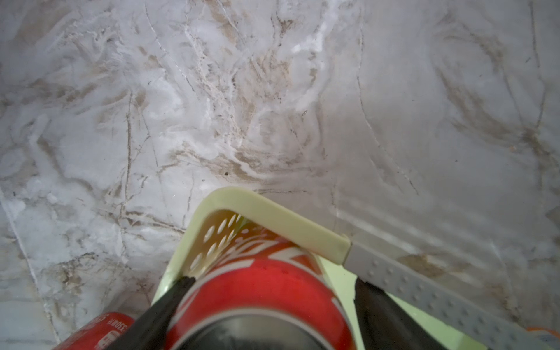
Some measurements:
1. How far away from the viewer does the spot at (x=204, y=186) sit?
roughly 172 millimeters
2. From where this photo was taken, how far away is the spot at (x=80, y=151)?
roughly 181 millimeters
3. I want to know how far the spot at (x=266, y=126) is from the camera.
roughly 167 millimeters
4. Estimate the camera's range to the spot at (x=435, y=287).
roughly 77 millimeters
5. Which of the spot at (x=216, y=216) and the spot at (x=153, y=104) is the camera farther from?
the spot at (x=153, y=104)
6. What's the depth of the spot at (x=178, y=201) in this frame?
roughly 173 millimeters
